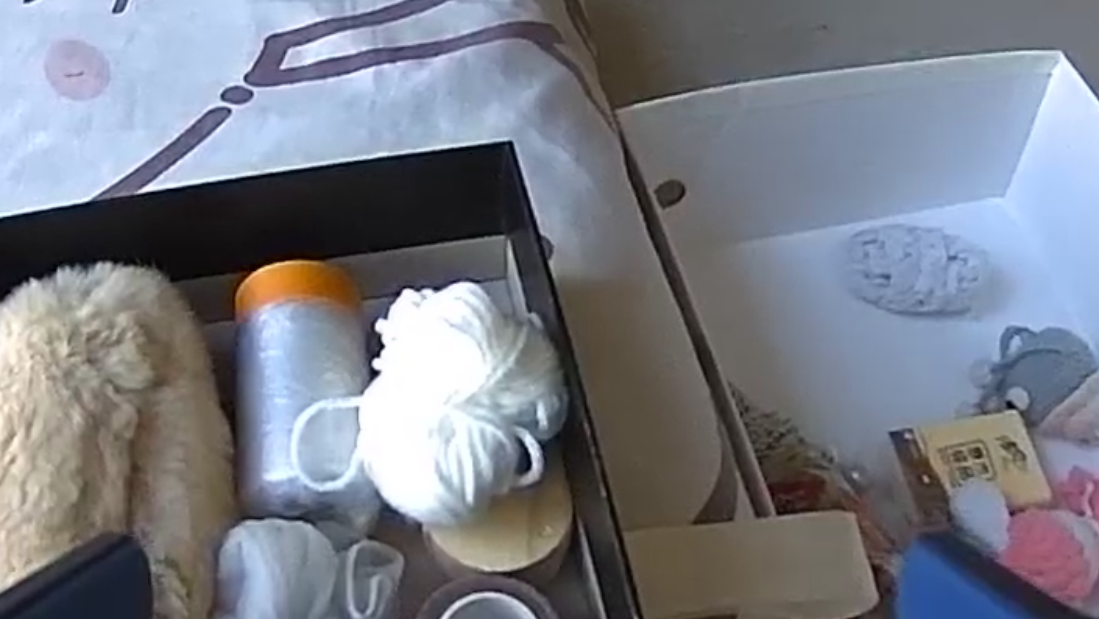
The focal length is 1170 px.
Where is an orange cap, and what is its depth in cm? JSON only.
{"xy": [296, 276], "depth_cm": 36.7}
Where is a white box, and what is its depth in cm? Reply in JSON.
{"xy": [998, 150], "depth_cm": 63.0}
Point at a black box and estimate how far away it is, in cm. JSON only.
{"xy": [401, 220], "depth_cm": 38.6}
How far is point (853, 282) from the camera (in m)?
0.610
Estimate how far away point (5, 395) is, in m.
0.301
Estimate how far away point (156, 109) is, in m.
0.476
